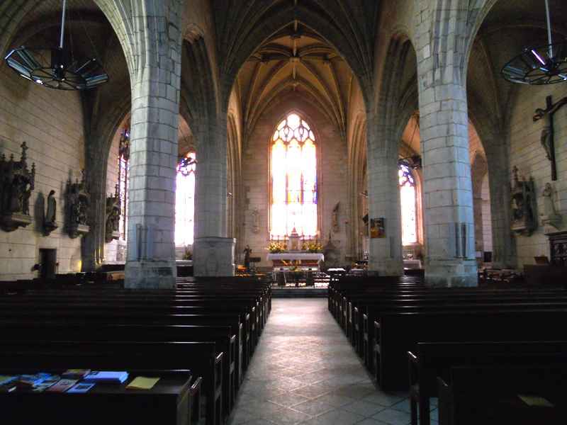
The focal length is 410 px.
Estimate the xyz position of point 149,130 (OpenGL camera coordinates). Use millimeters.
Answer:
(-3251, 1981, -9820)

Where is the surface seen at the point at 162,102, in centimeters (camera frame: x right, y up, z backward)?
(-300, 274, -1007)

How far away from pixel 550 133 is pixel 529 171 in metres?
2.32

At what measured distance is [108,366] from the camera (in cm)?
258

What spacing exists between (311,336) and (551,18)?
15.2 metres

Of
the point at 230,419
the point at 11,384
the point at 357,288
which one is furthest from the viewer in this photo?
the point at 357,288

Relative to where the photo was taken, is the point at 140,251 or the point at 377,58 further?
the point at 377,58

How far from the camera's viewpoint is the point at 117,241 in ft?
69.8

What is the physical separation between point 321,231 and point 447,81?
1795 cm

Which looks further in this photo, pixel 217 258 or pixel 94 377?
pixel 217 258

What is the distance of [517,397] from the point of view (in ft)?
6.65

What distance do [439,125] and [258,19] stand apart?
452 inches

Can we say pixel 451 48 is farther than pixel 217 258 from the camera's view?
No

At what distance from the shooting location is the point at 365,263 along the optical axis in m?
21.9

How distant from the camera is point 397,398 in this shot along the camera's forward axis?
4.31 metres

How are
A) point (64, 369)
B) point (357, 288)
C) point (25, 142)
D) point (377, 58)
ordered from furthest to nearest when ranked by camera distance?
point (377, 58) > point (25, 142) > point (357, 288) > point (64, 369)

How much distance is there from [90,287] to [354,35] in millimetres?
15440

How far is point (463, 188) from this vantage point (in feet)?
33.7

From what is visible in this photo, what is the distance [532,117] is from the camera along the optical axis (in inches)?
661

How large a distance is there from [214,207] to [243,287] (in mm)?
8426

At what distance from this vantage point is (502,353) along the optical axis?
286 centimetres

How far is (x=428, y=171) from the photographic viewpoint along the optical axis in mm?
10750

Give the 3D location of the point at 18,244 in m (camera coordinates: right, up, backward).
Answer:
(-8.90, -1.08, -13.61)
